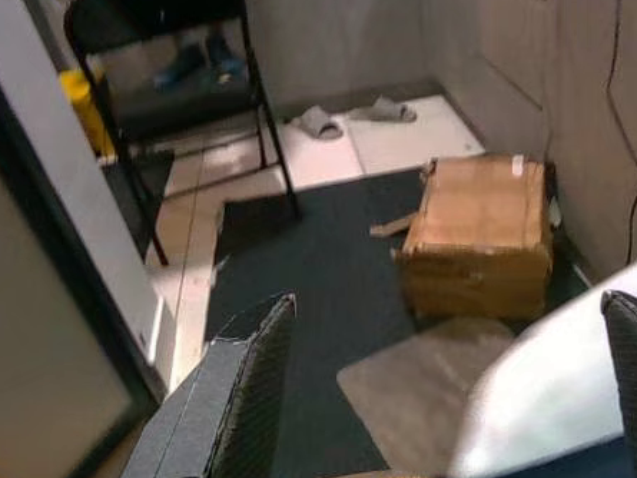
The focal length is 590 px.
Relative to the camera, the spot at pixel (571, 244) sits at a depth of 118.6 centimeters.
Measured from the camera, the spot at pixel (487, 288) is 107.8 centimeters away.
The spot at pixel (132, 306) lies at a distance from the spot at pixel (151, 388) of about 15.4 centimeters.
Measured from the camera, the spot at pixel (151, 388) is 110.1 centimeters away.
